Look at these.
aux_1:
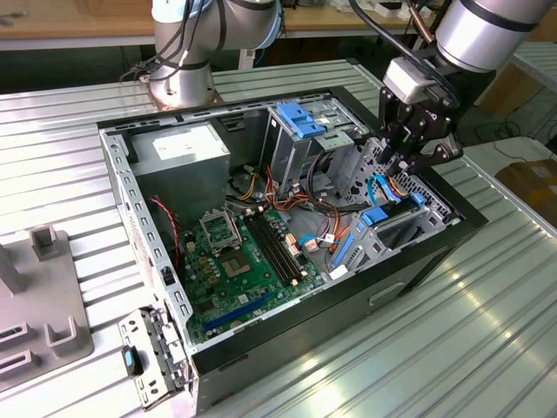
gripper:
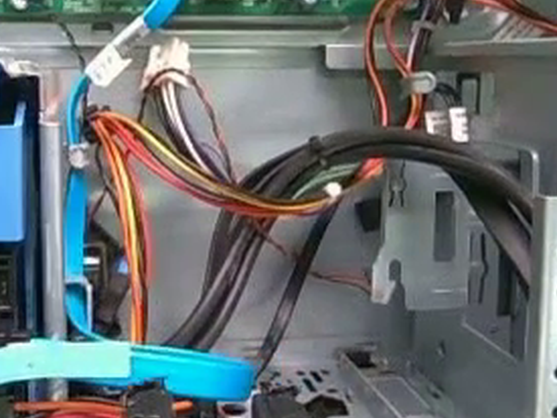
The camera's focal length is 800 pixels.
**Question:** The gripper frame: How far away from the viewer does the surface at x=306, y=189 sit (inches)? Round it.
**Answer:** I'd say 12 inches.

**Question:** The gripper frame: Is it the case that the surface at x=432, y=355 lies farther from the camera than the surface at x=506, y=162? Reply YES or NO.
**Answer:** YES.

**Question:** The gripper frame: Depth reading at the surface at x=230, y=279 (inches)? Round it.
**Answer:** Approximately 12 inches.

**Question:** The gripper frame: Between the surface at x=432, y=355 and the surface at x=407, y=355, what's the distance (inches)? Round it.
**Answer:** Just about 1 inch.

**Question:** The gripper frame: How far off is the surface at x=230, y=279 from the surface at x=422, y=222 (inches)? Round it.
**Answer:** Close to 3 inches.

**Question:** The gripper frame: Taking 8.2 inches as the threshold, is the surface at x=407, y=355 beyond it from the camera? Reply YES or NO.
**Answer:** YES.

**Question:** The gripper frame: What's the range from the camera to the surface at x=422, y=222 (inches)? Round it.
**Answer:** The camera is 12 inches from the surface at x=422, y=222.

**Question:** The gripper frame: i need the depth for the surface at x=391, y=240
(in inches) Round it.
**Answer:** 12 inches.

